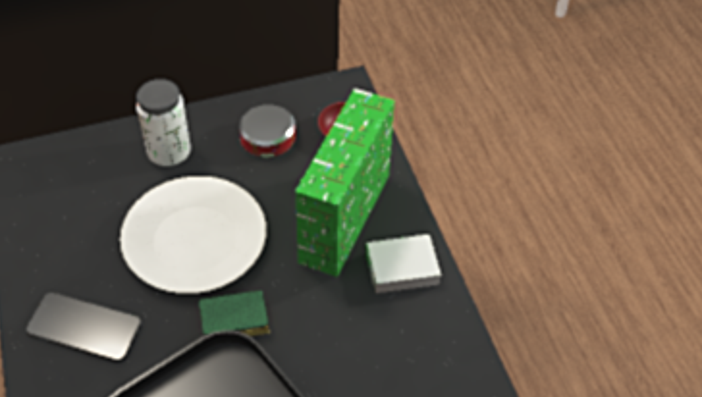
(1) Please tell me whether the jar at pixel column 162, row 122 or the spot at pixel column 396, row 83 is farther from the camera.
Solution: The spot at pixel column 396, row 83
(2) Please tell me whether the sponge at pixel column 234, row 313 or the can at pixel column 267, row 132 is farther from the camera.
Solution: The can
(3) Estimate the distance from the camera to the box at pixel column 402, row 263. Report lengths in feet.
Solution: 4.3 ft
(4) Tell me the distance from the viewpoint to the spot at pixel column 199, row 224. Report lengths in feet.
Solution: 4.5 ft
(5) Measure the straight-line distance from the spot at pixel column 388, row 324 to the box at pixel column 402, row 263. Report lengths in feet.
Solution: 0.3 ft
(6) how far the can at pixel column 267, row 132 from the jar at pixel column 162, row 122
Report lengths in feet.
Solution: 0.5 ft
